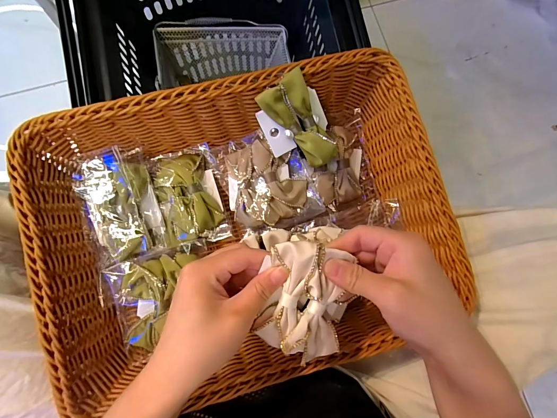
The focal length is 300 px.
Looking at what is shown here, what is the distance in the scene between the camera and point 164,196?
32.1cm

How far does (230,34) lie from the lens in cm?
60.3

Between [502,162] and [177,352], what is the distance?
1.05 m

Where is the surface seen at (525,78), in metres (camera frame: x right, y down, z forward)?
(0.690, -0.364, 0.828)

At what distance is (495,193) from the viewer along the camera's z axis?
2.414ft

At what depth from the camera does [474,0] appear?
2.752 feet

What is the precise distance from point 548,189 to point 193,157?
101.3 cm

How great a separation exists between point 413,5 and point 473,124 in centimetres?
38.9

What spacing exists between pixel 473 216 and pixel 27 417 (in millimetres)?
537

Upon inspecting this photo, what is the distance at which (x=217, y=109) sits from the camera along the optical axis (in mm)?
309

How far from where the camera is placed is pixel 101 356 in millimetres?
290

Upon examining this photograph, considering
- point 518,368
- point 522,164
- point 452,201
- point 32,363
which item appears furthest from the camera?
point 522,164

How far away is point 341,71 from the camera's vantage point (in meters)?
0.31

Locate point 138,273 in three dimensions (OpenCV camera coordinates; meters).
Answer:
(-0.138, 0.063, 0.291)

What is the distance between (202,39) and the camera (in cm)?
59.5

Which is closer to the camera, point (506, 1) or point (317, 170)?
point (317, 170)

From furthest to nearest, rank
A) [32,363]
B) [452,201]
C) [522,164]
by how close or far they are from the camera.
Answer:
[522,164]
[452,201]
[32,363]

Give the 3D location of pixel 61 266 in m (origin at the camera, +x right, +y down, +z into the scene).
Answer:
(-0.205, 0.054, 0.279)

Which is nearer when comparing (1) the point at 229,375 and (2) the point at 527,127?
(1) the point at 229,375

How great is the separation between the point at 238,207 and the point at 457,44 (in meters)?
0.87

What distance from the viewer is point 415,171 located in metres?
0.31

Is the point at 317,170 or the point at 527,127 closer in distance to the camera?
the point at 317,170

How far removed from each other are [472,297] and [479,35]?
894 mm
